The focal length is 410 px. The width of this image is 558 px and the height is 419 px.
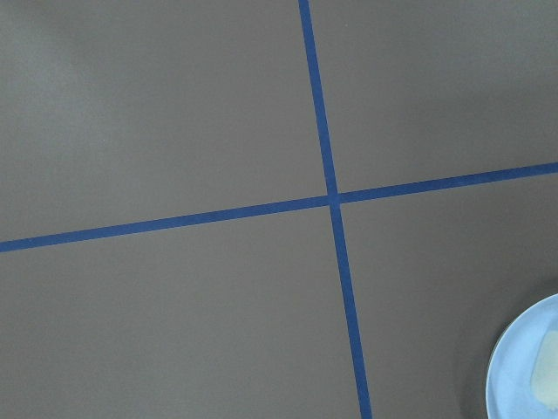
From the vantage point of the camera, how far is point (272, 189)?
390 mm

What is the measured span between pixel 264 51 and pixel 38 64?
0.766 feet

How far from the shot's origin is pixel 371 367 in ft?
1.217

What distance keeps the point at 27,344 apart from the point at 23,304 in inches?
1.52

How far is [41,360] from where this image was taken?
389mm

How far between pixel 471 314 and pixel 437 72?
23.0 centimetres

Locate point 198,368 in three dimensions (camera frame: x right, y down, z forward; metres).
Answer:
(-0.076, 0.147, 0.380)

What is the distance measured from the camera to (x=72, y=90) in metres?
0.411

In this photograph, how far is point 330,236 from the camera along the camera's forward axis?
38.3cm

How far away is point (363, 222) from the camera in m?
0.383

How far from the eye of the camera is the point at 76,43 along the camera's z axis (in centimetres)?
41.5

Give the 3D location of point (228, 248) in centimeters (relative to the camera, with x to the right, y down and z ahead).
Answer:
(-4.8, 3.5, 38.8)

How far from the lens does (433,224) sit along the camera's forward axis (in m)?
0.379

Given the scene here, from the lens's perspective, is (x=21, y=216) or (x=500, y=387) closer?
(x=500, y=387)

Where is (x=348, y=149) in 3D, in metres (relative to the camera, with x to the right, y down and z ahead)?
(0.066, -0.060, 0.390)

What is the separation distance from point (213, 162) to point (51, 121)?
0.171m

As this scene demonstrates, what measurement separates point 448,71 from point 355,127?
0.105 meters

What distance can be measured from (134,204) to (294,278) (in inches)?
6.74

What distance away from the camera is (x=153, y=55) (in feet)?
1.342

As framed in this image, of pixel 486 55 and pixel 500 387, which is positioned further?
pixel 486 55
